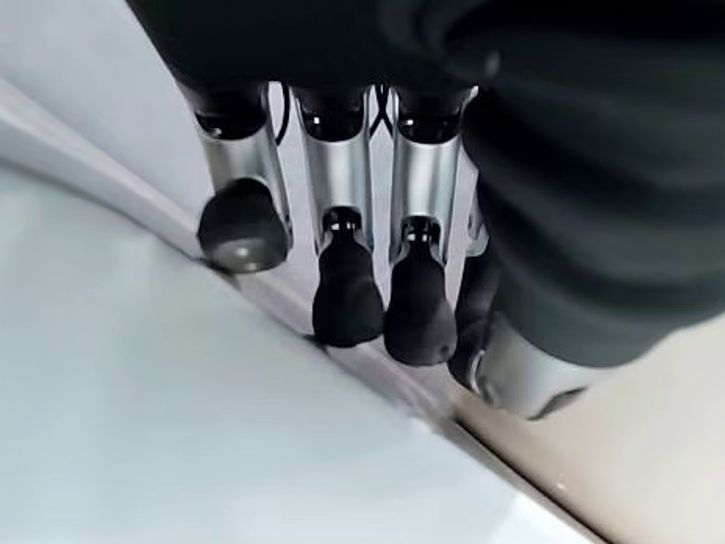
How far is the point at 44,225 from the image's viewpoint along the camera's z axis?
0.12 meters

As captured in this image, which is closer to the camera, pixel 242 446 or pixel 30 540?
pixel 30 540

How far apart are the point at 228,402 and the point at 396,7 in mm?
83

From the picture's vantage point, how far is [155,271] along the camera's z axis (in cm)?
12.4

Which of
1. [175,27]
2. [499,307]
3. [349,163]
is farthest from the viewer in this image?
[349,163]

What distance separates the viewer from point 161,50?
0.285ft

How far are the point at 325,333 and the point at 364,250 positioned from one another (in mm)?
29

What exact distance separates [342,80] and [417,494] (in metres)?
0.09

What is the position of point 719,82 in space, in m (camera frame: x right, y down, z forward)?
(0.036, -0.019, 0.049)

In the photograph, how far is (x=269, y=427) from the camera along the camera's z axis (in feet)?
0.35

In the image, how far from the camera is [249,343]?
11.9 cm

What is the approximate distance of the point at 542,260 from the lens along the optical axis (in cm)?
7.6

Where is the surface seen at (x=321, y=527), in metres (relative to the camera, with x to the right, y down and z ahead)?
(-0.009, 0.055, 0.102)

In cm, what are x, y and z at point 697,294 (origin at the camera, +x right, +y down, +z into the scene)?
(5.1, 0.4, 7.2)

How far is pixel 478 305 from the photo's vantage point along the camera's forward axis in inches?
4.85

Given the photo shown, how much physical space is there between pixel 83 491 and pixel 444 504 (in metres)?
0.07

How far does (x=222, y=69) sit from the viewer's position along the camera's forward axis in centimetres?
8.7

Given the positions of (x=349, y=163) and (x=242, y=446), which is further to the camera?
(x=349, y=163)

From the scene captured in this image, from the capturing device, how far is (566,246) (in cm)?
7.1

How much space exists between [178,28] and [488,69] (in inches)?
1.93

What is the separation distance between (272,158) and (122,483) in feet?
0.27

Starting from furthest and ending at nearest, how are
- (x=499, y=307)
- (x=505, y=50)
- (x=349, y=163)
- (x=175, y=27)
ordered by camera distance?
(x=349, y=163)
(x=499, y=307)
(x=175, y=27)
(x=505, y=50)
